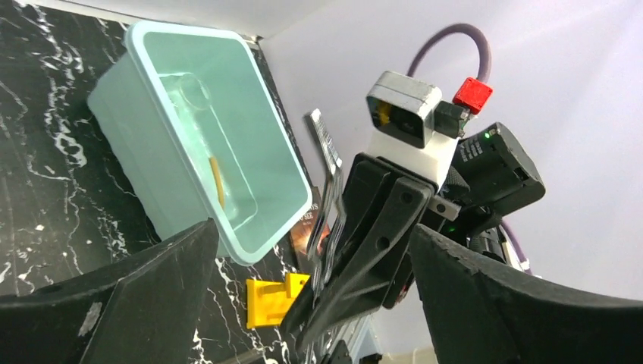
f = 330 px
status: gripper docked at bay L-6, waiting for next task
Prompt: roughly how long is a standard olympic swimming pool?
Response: it's 50 metres long.

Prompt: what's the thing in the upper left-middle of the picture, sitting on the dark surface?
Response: a pale green plastic tub

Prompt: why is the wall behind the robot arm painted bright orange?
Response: it isn't orange, the wall is a pale whitish grey.

Prompt: How much is the distance from the pale-green plastic tub located at (148, 178) to the spot at (94, 145)? Roughly is fine.
Response: 8 cm

Prompt: For my depth test, please say which of the pale-green plastic tub located at (148, 178) and the spot at (616, 15) is the farther object.
Response: the spot at (616, 15)

Prompt: What distance separates the spot at (547, 210) from the camera? Roughly is fine.
Response: 71 cm

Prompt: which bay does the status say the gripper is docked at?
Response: it's docked at bay L-6.

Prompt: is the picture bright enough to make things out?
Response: yes, it's well lit

